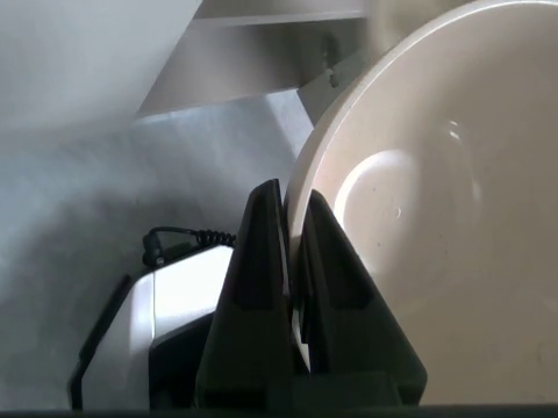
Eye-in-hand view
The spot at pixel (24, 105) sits 38.0 cm from the camera.
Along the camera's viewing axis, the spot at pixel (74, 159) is 66.8 cm out.
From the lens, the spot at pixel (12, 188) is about 60.8 cm away.
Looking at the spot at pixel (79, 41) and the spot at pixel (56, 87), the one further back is the spot at pixel (56, 87).
